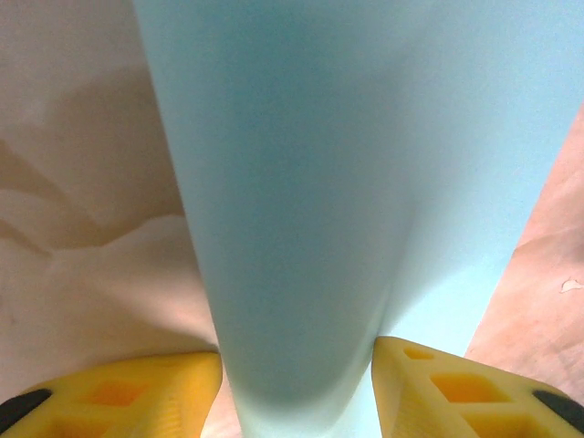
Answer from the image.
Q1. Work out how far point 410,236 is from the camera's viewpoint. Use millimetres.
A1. 74 millimetres

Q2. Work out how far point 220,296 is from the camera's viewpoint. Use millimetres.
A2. 67 millimetres

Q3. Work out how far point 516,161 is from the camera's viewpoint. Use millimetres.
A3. 73 millimetres

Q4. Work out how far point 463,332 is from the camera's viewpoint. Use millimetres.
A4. 116 millimetres

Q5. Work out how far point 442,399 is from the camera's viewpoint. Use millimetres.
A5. 61 millimetres

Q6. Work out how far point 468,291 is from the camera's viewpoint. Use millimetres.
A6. 101 millimetres

